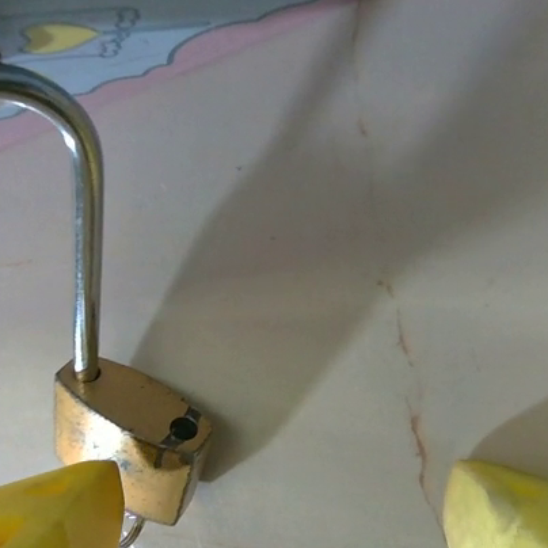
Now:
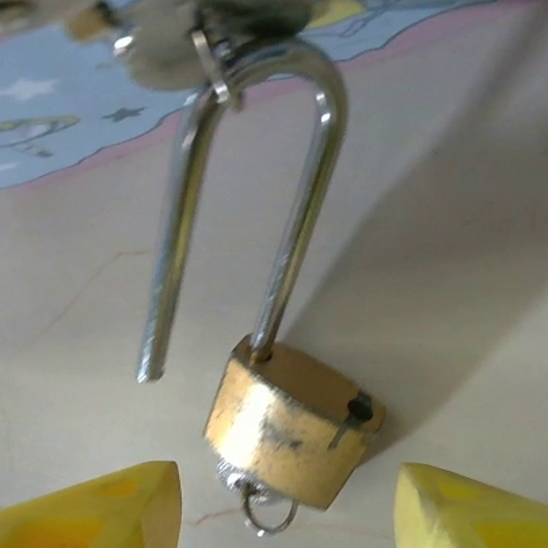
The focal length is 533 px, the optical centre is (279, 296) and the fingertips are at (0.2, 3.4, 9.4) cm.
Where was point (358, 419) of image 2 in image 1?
[177, 438]
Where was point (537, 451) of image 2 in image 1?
[352, 468]
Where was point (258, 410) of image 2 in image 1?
[86, 431]
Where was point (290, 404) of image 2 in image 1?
[110, 426]
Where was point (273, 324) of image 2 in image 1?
[89, 347]
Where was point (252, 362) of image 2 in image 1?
[79, 383]
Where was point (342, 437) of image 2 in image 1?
[163, 456]
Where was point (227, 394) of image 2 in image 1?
[60, 414]
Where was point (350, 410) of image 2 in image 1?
[172, 429]
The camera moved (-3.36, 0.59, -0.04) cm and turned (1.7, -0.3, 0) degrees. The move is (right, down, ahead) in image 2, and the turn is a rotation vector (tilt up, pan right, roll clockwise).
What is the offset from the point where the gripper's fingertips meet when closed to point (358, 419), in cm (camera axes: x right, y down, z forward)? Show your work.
In image 1: (177, 438)
Lens distortion: small
Corrected for the turn = (177, 438) rotated by (-1.7, 0.3, 0) degrees = (179, 455)
Shift in x = 179 - 358 = -179 px
Pixels from centre = 179 - 279 = -100 px
Depth = (focal length · move right - pixels from centre · move ahead) / shift = (533 · (-3.36) - (-100) · (-0.04)) / (-179) = (-1790.88 - 4) / (-179) = -1794.88 / (-179) = 10.0 cm
Right of the camera = (x - centre x) · depth / focal length = (358 - 279) · 10.0 / 533 = 1.5 cm
Down from the camera = (y - centre y) · depth / focal length = (419 - 296) · 10.0 / 533 = 2.3 cm
From the fingertips = (right, down, depth) - fingertips = (1.5, 2.3, 10.0) - (0.2, 3.4, 9.4) = (1.3, -1.1, 0.6) cm
Between the fingers? maybe
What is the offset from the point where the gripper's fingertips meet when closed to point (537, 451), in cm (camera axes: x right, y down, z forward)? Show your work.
In image 1: (352, 468)
Lens distortion: small
Corrected for the turn = (352, 468) rotated by (-1.7, 0.3, 0) degrees = (356, 486)
Shift in x = 356 - 537 = -181 px
Pixels from centre = 356 - 279 = 77 px
Depth = (focal length · move right - pixels from centre · move ahead) / shift = (533 · (-3.36) - 77 · (-0.04)) / (-181) = (-1790.88 - (-3.08)) / (-181) = -1787.8 / (-181) = 9.9 cm
Right of the camera = (x - centre x) · depth / focal length = (537 - 279) · 9.9 / 533 = 4.8 cm
Down from the camera = (y - centre y) · depth / focal length = (451 - 296) · 9.9 / 533 = 2.9 cm
From the fingertips = (right, down, depth) - fingertips = (4.8, 2.9, 9.9) - (0.2, 3.4, 9.4) = (4.6, -0.5, 0.5) cm
Between the fingers? maybe
